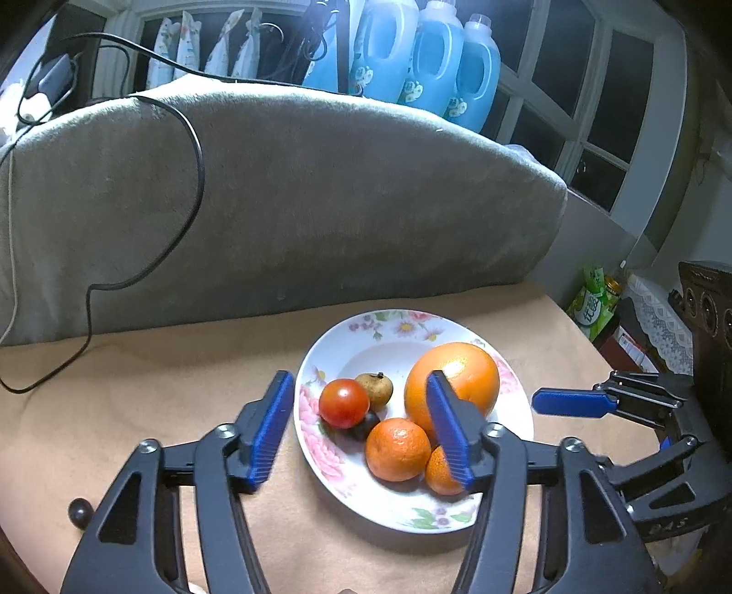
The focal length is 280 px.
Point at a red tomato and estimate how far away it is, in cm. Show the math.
Position in the image: (344, 403)
Edge pixels: (324, 386), (362, 420)
Size in pixels = sqrt((362 - 324)**2 + (420 - 386)**2) = 51 px
Physical size ~ 2.9 cm
Distance = focal length * physical size / size in pixels = 280 * 2.9 / 51 = 15.9 cm
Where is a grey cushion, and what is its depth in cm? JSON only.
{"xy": [334, 198], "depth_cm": 19.6}
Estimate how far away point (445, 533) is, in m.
0.129
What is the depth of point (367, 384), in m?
0.182
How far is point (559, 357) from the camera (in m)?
0.278
